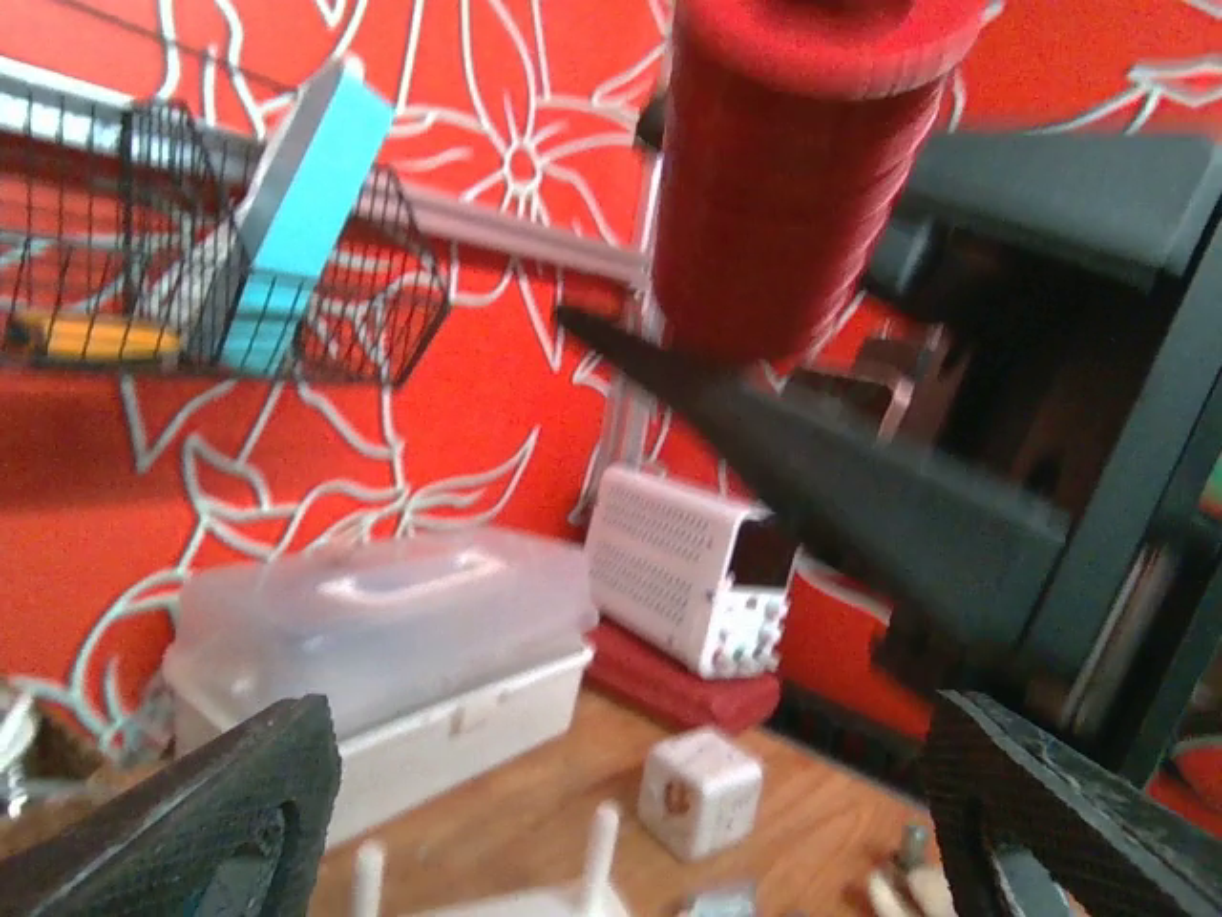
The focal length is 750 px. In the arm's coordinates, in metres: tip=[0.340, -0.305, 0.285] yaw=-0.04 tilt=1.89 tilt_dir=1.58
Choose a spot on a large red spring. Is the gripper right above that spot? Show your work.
Large red spring: at (804, 100)
Where the gripper would land: (629, 729)
Offset right in the image ≈ 0.006 m
Offset up in the image ≈ -0.021 m (measured in the arm's xy plane; from this camera angle, the point appears above the landing spot)
Image right, in the arm's axes = (cos(yaw), sin(yaw)) = (cos(-0.04), sin(-0.04)) = (0.999, -0.040)
Image up, in the arm's axes = (-sin(yaw), cos(yaw)) = (0.040, 0.999)
Move = offset right × image right + offset up × image up = 0.006 × (0.999, -0.040) + (-0.021) × (0.040, 0.999) = (0.005, -0.021) m
Goal = tip + move = (0.340, -0.305) + (0.005, -0.021) = (0.345, -0.326) m
Distance to move = √(0.005² + (-0.021)²) = 0.022 m
Lined up (within 0.02 m)? 0.022 ≥ 0.02, so no
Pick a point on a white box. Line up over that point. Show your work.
White box: at (701, 784)
Where the gripper would land: (629, 729)
Offset right in the image ≈ 0.070 m
Offset up in the image ≈ 0.341 m (measured in the arm's xy plane; from this camera angle, the point appears below the landing spot)
Image right, in the arm's axes = (cos(yaw), sin(yaw)) = (cos(-0.04), sin(-0.04)) = (0.999, -0.040)
Image up, in the arm's axes = (-sin(yaw), cos(yaw)) = (0.040, 0.999)
Move = offset right × image right + offset up × image up = 0.070 × (0.999, -0.040) + 0.341 × (0.040, 0.999) = (0.084, 0.338) m
Goal = tip + move = (0.340, -0.305) + (0.084, 0.338) = (0.424, 0.033) m
Distance to move = √(0.084² + 0.338²) = 0.348 m
Lined up before moving (within 0.02 m)? 0.348 ≥ 0.02, so no
